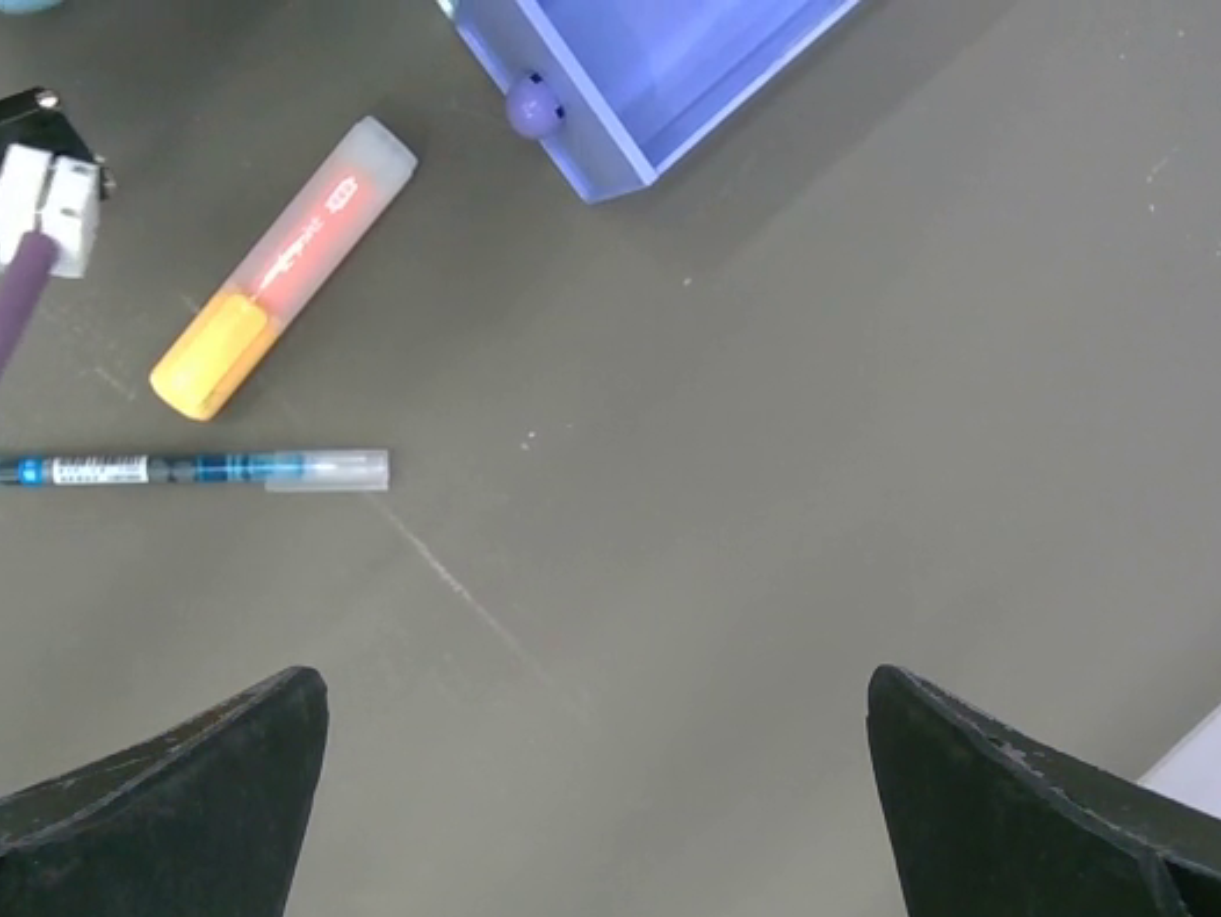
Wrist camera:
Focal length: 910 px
Prompt: Actual length of the orange highlighter, please. Measure in cm.
Response: about 11.9 cm

Prompt: How far from the purple bin seen at [641, 70] is the orange highlighter seen at [284, 265], in cm?
Response: about 14.4 cm

Prompt: Camera distance of the purple bin, in cm?
Response: about 32.4 cm

